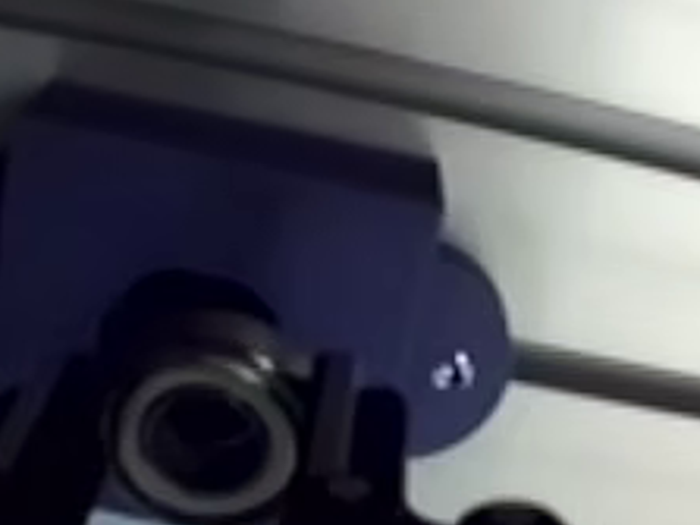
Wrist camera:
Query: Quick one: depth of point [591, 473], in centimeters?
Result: 24.8 cm
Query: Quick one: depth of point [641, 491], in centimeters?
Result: 25.0 cm
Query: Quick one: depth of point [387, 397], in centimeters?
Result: 16.9 cm
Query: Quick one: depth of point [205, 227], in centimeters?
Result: 20.3 cm
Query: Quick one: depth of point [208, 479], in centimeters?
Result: 17.7 cm
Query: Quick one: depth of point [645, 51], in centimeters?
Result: 21.3 cm
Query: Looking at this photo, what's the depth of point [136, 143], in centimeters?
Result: 19.8 cm
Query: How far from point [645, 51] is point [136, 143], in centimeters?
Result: 9.2 cm
